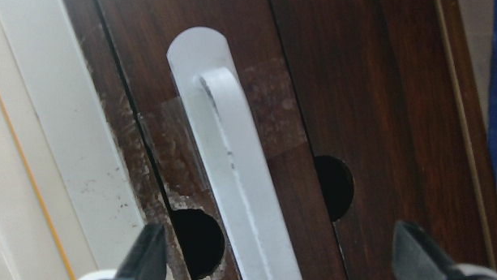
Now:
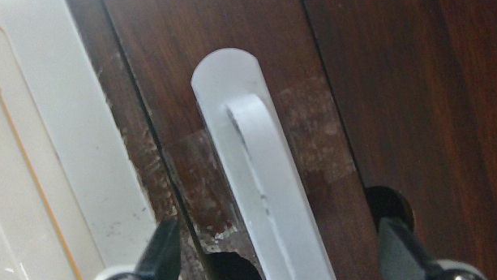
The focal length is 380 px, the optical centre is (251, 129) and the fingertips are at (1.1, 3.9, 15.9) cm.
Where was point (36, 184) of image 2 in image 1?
[15, 141]
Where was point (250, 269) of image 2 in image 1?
[212, 224]
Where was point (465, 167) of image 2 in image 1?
[397, 143]
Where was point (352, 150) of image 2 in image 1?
[304, 124]
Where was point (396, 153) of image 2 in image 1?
[341, 128]
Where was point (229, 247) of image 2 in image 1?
[194, 205]
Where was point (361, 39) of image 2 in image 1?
[315, 28]
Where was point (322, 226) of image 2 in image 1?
[277, 188]
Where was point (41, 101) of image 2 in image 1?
[24, 65]
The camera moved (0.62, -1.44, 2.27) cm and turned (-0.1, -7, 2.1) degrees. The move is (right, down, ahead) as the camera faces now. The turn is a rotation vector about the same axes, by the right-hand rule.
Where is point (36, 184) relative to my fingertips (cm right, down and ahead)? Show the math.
In image 1: (15, 141)
Lens distortion: small
Corrected for the turn = (15, 141) rotated by (0.1, 7, -2.1) degrees = (76, 147)
Disparity in x = 76 - 36 = 40 px
Pixels from centre = 76 - 251 = -175 px
Depth = (focal length * move right - pixels from centre * move ahead) / disparity = (380 * 0.62 - (-175) * 2.27) / 40 = (235.6 - (-397.25)) / 40 = 632.85 / 40 = 15.8 cm
Right of the camera = (x - centre x) * depth / focal length = (36 - 251) * 15.8 / 380 = -8.9 cm
Down from the camera = (y - centre y) * depth / focal length = (184 - 129) * 15.8 / 380 = 2.3 cm
Offset = (right, down, depth) - fingertips = (-8.9, 2.3, 15.8) - (1.1, 3.9, 15.9) = (-10.0, -1.6, -0.1) cm
Between the fingers? no
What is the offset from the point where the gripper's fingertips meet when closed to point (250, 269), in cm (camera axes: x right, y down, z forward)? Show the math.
In image 1: (212, 224)
Lens distortion: small
Corrected for the turn = (212, 224) rotated by (0.1, 7, -2.1) degrees = (262, 223)
Disparity in y = 223 - 269 = -46 px
Pixels from centre = 223 - 129 = 94 px
Depth = (focal length * move down - pixels from centre * move ahead) / disparity = (380 * (-1.44) - 94 * 2.27) / (-46) = (-547.2 - 213.38) / (-46) = -760.58 / (-46) = 16.5 cm
Right of the camera = (x - centre x) * depth / focal length = (250 - 251) * 16.5 / 380 = 0.0 cm
Down from the camera = (y - centre y) * depth / focal length = (269 - 129) * 16.5 / 380 = 6.1 cm
Offset = (right, down, depth) - fingertips = (0.0, 6.1, 16.5) - (1.1, 3.9, 15.9) = (-1.1, 2.2, 0.6) cm
Between the fingers? no
